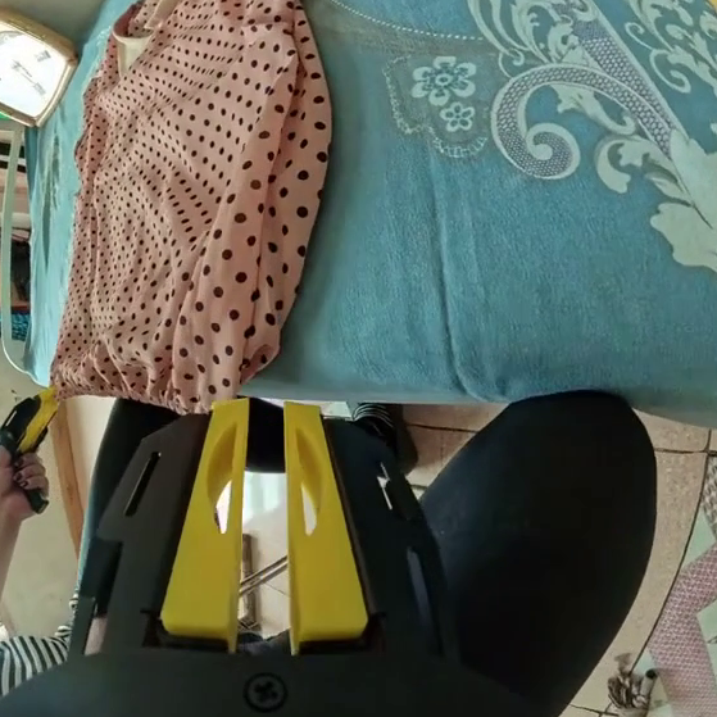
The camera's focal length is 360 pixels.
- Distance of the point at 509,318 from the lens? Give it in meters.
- Its depth is about 0.164 m.
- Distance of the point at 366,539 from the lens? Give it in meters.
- Its depth is about 0.072 m.
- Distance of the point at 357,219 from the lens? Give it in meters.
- Its depth is about 0.206 m.
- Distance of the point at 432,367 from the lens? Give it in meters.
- Its depth is about 0.193 m.
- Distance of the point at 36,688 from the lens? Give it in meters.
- Its depth is about 0.023 m.
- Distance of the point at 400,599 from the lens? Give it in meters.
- Its depth is about 0.060 m.
